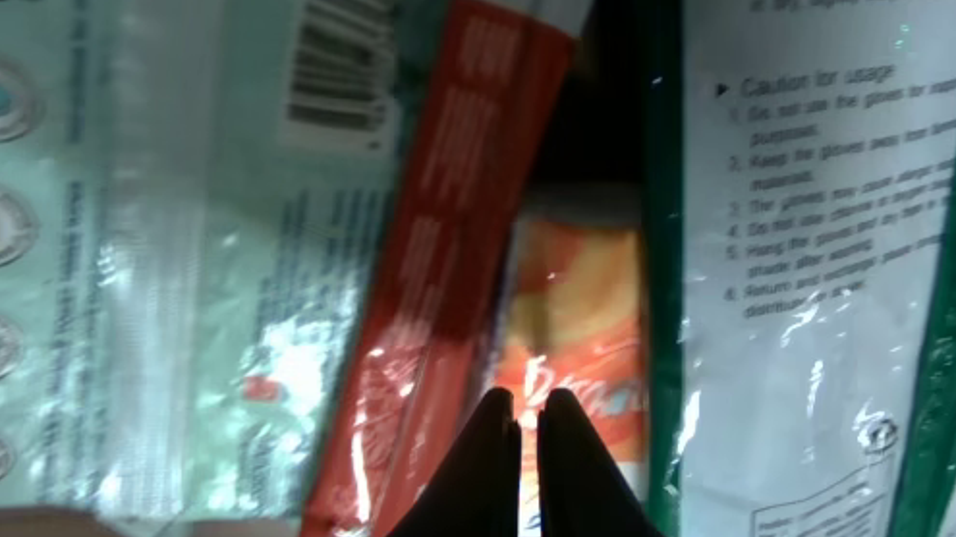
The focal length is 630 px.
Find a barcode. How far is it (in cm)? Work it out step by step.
Position in the image: (344, 70)
Opposite edges: (297, 37), (394, 53)
Size in the image = sqrt((394 - 297)^2 + (53 - 37)^2) = 98 px
Actual size: about 1.4 cm
Distance = focal length * actual size / size in the image = 630 * 1.4 / 98 = 9.0 cm
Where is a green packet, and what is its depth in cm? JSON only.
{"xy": [176, 8], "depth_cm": 8.1}
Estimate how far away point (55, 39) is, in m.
0.081
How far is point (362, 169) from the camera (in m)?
0.094
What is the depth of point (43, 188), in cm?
8.6
